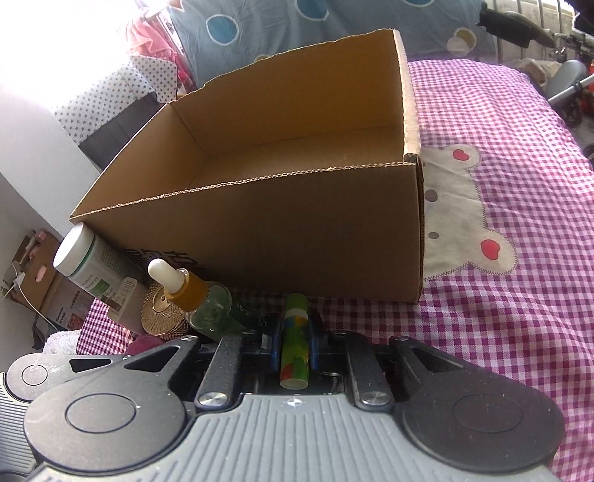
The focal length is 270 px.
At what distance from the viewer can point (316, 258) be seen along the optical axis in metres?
0.14

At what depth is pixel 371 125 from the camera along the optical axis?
0.27 meters

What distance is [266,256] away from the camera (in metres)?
0.16

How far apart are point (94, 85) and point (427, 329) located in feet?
4.07

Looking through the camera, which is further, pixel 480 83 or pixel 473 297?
pixel 480 83

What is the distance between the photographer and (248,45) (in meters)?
1.18

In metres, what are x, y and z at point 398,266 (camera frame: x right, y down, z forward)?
(0.050, 0.007, 0.127)

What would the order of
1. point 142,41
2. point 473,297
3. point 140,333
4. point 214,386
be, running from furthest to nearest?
point 142,41, point 140,333, point 473,297, point 214,386

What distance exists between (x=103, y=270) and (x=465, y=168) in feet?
1.05

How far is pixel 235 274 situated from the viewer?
192 mm

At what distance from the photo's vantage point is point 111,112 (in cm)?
80.7

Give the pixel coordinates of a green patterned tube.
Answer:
(295,355)

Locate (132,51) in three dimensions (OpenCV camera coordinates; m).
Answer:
(-0.989, -1.230, 1.131)

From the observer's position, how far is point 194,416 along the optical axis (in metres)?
0.05

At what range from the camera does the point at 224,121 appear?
0.31m

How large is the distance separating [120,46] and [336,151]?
1.89 meters

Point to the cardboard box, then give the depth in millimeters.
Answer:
(259, 237), 142 millimeters

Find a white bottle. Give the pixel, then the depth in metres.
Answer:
[88, 264], 0.183 metres

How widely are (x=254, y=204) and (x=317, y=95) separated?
0.20 meters

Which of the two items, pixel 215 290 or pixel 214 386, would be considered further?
pixel 215 290
